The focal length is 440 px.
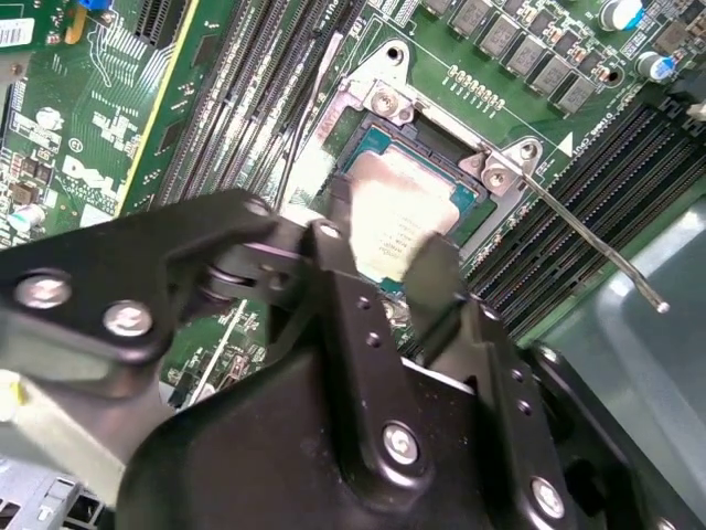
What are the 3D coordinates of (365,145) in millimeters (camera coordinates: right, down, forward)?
(5, -40, 147)

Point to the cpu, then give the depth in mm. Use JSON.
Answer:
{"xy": [403, 210], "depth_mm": 156}

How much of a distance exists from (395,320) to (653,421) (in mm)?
95

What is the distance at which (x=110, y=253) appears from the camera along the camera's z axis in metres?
0.073

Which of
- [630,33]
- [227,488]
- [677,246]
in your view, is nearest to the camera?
[227,488]

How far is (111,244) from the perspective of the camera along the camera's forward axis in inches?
2.95

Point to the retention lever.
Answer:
[570,219]

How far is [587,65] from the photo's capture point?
135 millimetres

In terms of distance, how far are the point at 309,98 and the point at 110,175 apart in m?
0.083

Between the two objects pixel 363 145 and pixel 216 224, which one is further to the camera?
pixel 363 145

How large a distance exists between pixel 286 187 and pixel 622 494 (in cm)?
13.0

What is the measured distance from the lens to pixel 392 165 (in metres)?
0.148

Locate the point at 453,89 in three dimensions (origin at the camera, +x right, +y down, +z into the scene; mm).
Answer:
(33, -56, 142)

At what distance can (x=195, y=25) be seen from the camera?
0.112m

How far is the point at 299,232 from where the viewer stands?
113mm

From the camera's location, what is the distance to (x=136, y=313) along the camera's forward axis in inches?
2.58

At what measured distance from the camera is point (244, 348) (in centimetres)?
20.8

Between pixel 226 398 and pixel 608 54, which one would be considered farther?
pixel 608 54

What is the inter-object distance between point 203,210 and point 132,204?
2.48 inches
